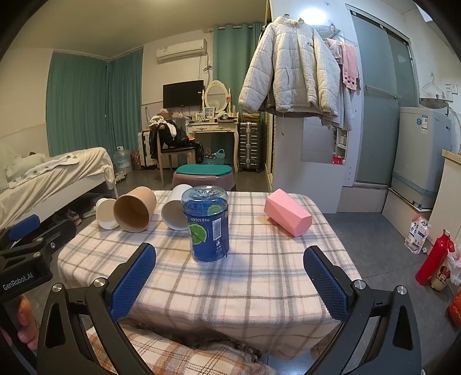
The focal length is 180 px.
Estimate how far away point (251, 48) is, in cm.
212.8
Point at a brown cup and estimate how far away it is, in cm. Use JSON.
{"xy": [133, 208], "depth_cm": 39.9}
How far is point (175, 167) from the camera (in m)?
2.692
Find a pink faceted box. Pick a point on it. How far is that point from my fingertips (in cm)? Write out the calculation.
Where the fingertips would meet: pixel (231, 242), depth ~ 12.9 cm
Pink faceted box: pixel (281, 207), depth ~ 34.5 cm
Forward = object depth - fingertip depth = 34.5 - 12.9 = 21.6 cm
Right of the fingertips ~ 10.0 cm
Down from the fingertips ~ -0.9 cm
Straight-line distance = sqrt(forward**2 + right**2 + down**2) = sqrt(21.6**2 + 10.0**2 + (-0.9)**2) = 23.8 cm
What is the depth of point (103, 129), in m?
2.907
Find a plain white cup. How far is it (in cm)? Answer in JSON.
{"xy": [106, 220], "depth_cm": 33.3}
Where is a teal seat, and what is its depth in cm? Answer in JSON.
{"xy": [199, 170], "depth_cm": 95.4}
